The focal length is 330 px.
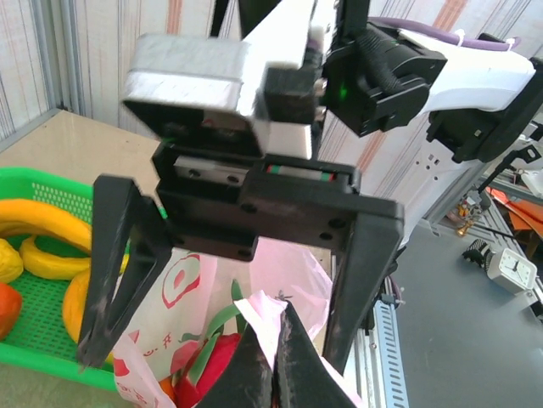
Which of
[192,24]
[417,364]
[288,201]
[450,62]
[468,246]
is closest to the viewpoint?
[288,201]

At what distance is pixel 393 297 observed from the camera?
0.663 m

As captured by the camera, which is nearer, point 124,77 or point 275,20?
point 275,20

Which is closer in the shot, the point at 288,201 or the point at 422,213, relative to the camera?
the point at 288,201

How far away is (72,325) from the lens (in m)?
0.426

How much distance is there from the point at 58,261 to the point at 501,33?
2.895 feet

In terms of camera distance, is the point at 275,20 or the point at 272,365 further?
the point at 275,20

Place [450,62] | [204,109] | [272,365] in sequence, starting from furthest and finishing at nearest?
[450,62] > [204,109] > [272,365]

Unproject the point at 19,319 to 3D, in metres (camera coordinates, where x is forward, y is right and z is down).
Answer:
(0.442, -0.335, 0.158)

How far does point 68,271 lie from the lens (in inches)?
18.92

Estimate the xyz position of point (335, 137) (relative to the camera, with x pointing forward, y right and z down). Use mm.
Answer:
(823, 168, -160)

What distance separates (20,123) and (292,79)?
86.3 cm

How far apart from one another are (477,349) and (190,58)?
0.767 metres

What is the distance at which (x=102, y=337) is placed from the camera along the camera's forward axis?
0.137 m

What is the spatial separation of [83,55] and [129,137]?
0.698 feet

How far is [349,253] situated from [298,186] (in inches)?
1.40

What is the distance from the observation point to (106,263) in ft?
0.443

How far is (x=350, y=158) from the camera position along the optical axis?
0.853 m

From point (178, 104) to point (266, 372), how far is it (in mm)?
71

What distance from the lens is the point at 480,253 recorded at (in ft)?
2.684

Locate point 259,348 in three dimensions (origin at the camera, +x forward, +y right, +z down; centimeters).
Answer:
(6.9, -0.2, 3.1)

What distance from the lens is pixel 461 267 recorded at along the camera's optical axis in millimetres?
806

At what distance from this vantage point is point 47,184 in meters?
0.515
